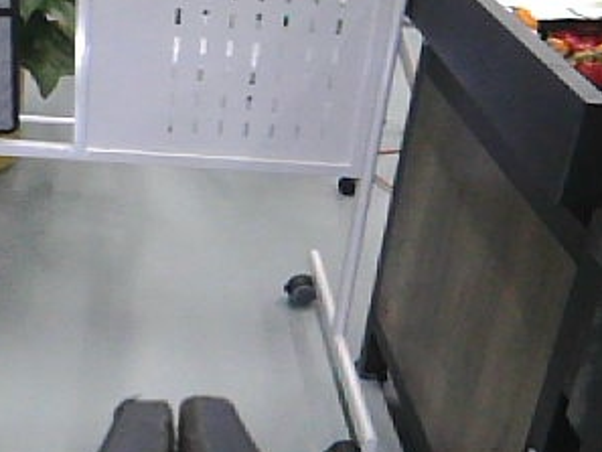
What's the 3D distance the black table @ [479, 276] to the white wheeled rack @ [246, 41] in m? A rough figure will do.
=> Between the black table @ [479, 276] and the white wheeled rack @ [246, 41], the distance is 0.5 metres.
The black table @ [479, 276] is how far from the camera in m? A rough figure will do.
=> In this image, the depth of the black table @ [479, 276] is roughly 1.3 metres.
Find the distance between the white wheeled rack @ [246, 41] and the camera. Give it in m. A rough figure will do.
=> In this image, the depth of the white wheeled rack @ [246, 41] is roughly 1.5 metres.
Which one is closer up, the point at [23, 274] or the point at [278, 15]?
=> Of the point at [23, 274] and the point at [278, 15], the camera is closer to the point at [278, 15].
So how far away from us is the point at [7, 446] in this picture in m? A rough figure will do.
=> The z-distance from the camera to the point at [7, 446] is 1.5 metres.
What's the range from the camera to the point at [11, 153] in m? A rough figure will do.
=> The point at [11, 153] has a depth from the camera of 1.5 metres.
